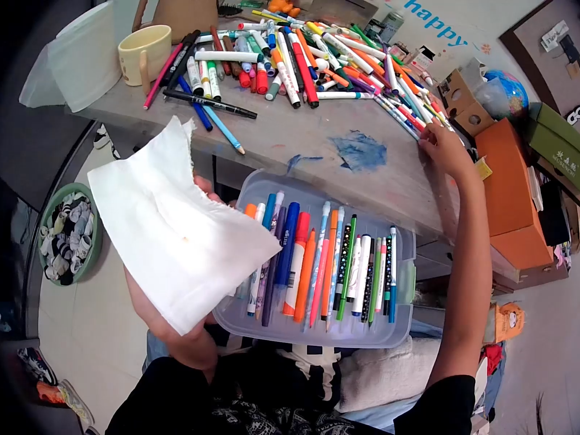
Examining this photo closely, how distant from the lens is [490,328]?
661 millimetres

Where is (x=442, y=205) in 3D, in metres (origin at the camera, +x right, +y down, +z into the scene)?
(0.281, -0.025, 0.344)

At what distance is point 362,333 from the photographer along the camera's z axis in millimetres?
277

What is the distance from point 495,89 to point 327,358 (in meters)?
0.832

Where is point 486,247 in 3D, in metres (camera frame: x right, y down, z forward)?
(0.290, 0.043, 0.233)

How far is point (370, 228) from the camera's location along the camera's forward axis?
346 millimetres

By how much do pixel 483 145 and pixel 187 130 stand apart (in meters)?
0.697

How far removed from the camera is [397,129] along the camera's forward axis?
362mm

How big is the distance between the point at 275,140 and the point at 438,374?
1.330 ft

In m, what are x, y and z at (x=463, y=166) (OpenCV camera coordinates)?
(0.263, -0.083, 0.260)

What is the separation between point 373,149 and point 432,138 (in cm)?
16.3

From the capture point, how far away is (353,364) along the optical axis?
0.476 meters

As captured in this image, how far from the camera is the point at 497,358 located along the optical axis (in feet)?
1.993

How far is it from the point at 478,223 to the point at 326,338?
0.279m

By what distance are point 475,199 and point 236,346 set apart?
53.0 centimetres

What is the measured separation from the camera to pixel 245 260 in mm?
188

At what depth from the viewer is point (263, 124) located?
0.278m

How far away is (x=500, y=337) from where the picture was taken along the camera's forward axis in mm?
603
